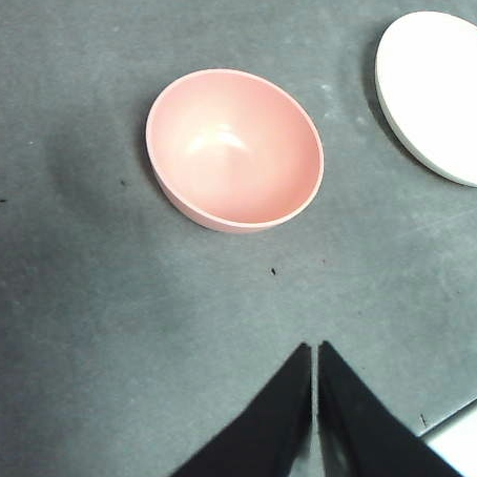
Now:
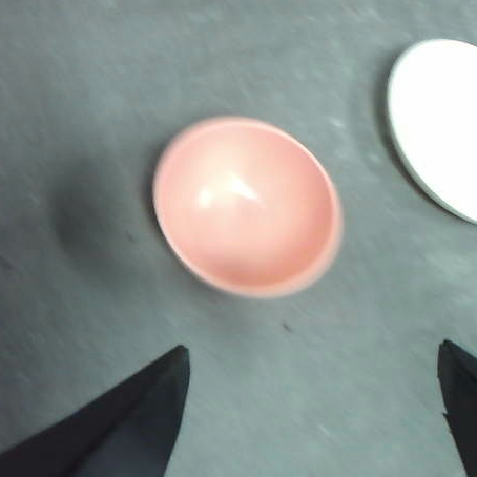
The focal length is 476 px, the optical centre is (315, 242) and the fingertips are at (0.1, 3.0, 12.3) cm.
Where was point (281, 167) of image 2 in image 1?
[268, 117]
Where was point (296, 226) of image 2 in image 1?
[284, 173]
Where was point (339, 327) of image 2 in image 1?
[324, 273]
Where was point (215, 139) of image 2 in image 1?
[204, 86]
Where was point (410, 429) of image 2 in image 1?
[392, 369]
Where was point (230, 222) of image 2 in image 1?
[220, 167]
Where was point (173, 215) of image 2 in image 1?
[164, 155]
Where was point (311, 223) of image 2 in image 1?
[298, 170]
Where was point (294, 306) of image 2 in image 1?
[281, 252]
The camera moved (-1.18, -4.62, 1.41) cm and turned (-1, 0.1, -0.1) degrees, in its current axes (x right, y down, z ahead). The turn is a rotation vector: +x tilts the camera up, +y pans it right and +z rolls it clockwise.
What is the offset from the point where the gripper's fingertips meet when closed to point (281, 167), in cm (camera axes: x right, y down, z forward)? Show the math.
Match in image 1: (268, 117)
Lens distortion: small
Corrected for the turn = (268, 117) rotated by (1, -0.1, 0.1) degrees = (267, 108)
Shift in y = 108 - 167 = -59 px
Pixels from centre = 108 - 242 = -134 px
Depth = (focal length * move down - pixels from centre * move ahead) / shift = (476 * (-4.62) - (-134) * 1.41) / (-59) = (-2199.12 - (-188.94)) / (-59) = -2010.18 / (-59) = 34.1 cm
Right of the camera = (x - centre x) * depth / focal length = (281 - 315) * 34.1 / 476 = -2.4 cm
Down from the camera = (y - centre y) * depth / focal length = (167 - 242) * 34.1 / 476 = -5.4 cm
From the fingertips = (right, down, depth) - fingertips = (-2.4, -5.4, 34.1) - (0.1, 3.0, 12.3) = (-2.5, -8.4, 21.8) cm
Is that point where the fingertips would close? no
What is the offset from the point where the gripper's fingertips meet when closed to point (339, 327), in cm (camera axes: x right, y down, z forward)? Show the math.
Match in image 1: (324, 273)
Lens distortion: small
Corrected for the turn = (324, 273) rotated by (1, -0.1, 0.1) degrees = (323, 265)
Shift in y = 265 - 327 = -62 px
Pixels from centre = 265 - 242 = 23 px
Depth = (focal length * move down - pixels from centre * move ahead) / shift = (476 * (-4.62) - 23 * 1.41) / (-62) = (-2199.12 - 32.43) / (-62) = -2231.55 / (-62) = 36.0 cm
Right of the camera = (x - centre x) * depth / focal length = (339 - 315) * 36.0 / 476 = 1.8 cm
Down from the camera = (y - centre y) * depth / focal length = (327 - 242) * 36.0 / 476 = 6.4 cm
From the fingertips = (right, down, depth) - fingertips = (1.8, 6.4, 36.0) - (0.1, 3.0, 12.3) = (1.7, 3.4, 23.7) cm
Is that point where the fingertips would close? no
